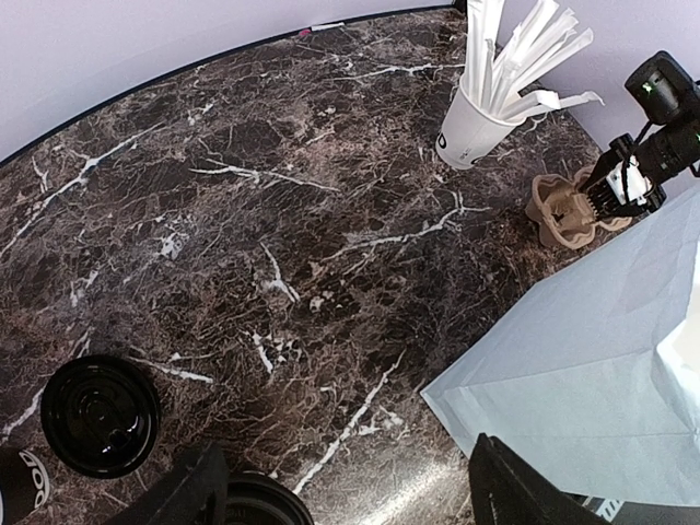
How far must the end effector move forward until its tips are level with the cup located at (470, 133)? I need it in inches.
Looks like 14.1 inches.

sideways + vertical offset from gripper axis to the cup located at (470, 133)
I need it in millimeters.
The gripper should go 144 millimeters right and 63 millimeters up.

